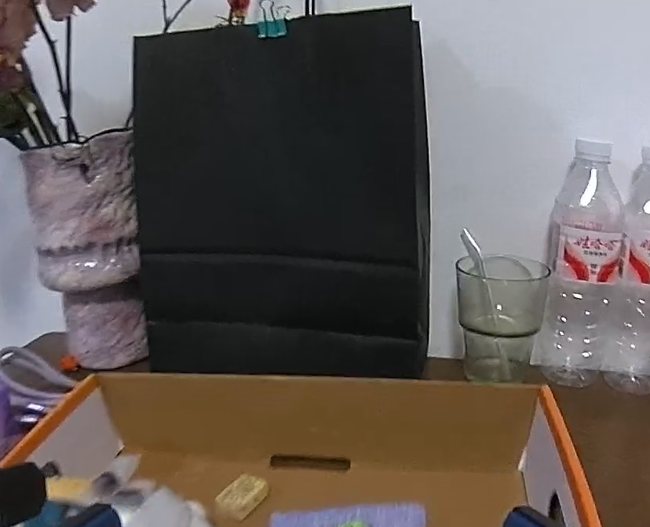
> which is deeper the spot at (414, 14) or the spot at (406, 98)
The spot at (414, 14), it's more distant.
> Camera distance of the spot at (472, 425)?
38.2 cm or so.
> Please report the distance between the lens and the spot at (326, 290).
It's 48.4 cm away.
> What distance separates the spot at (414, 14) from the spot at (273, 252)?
The distance is about 26.2 cm.
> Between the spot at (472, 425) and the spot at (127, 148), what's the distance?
Roughly 40.9 cm.
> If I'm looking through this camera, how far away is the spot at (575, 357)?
The depth is 50.5 cm.
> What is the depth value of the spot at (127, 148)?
I'd say 54.9 cm.
